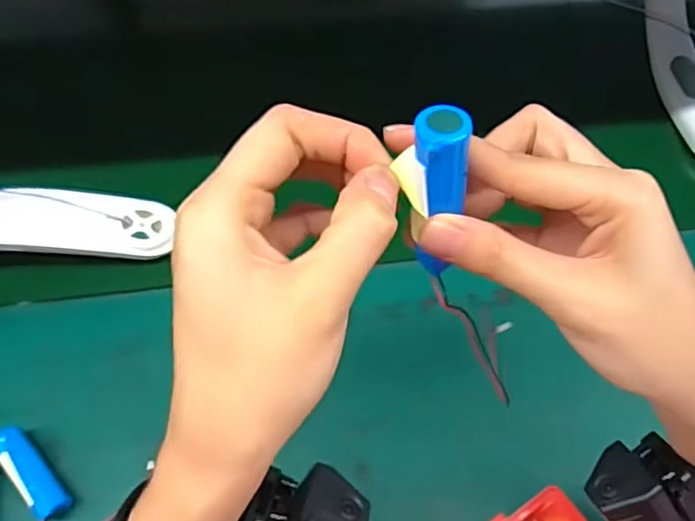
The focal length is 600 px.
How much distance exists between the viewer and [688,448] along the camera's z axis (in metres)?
0.251

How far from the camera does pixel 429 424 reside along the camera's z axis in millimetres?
423

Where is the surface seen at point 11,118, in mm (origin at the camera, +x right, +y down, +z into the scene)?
(-509, -221, 1066)

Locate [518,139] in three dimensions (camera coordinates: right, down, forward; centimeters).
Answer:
(6.7, -4.7, 22.7)

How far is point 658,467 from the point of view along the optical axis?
26.1 centimetres

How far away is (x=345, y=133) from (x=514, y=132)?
0.066 m

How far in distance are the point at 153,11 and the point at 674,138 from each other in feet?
3.458

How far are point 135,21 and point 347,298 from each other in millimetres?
1248

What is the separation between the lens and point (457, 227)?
210mm

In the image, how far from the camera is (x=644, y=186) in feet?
0.634

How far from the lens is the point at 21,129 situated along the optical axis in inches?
42.68

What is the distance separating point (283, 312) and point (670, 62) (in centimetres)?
55.7

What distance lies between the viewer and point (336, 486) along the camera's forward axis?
25.5 cm

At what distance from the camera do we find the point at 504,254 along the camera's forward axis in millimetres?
208

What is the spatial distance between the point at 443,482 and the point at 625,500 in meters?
0.175

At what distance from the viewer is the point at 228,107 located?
137.2cm

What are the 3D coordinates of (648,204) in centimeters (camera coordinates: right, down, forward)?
(10.4, -1.9, 19.3)
